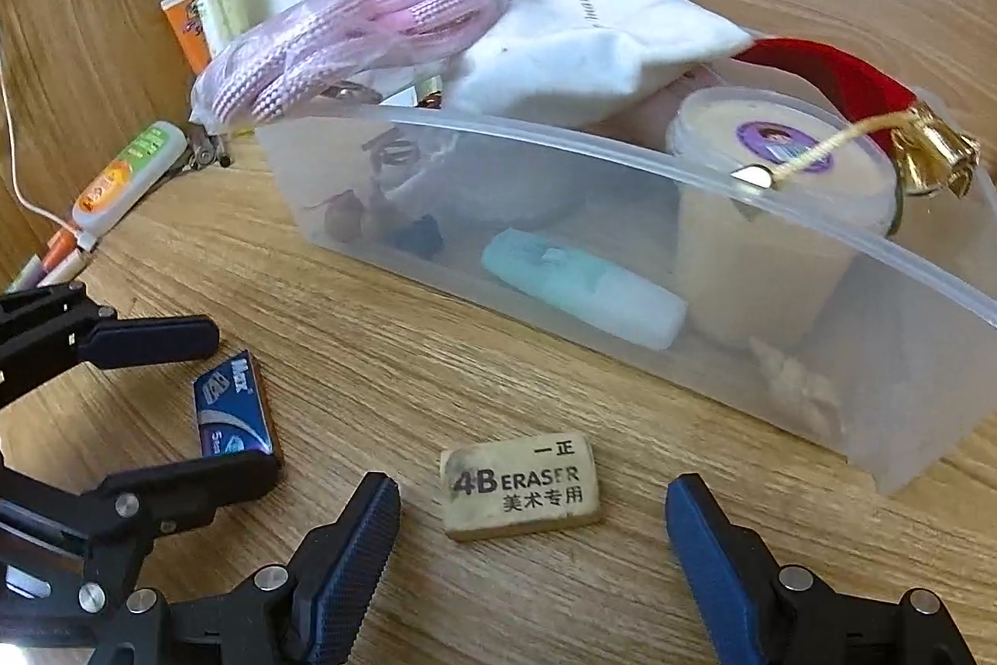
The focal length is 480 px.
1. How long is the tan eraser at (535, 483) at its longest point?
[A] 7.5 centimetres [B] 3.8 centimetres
[B]
